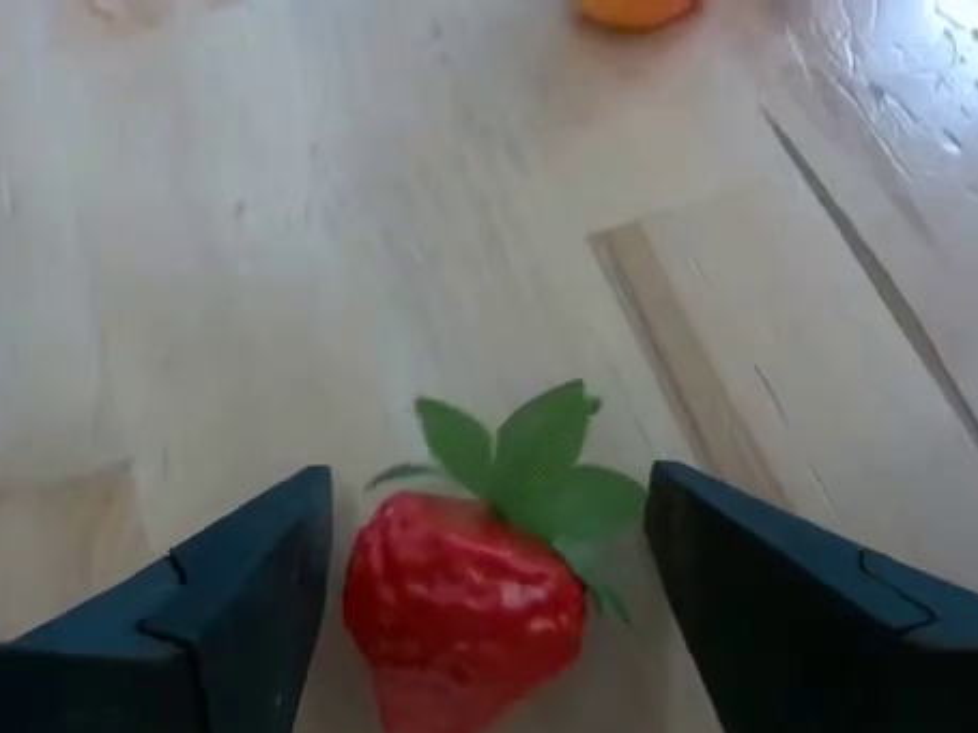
- L/R offset to the strawberry at (467, 602) from the tips, in meters?
- Left by 0.007 m.
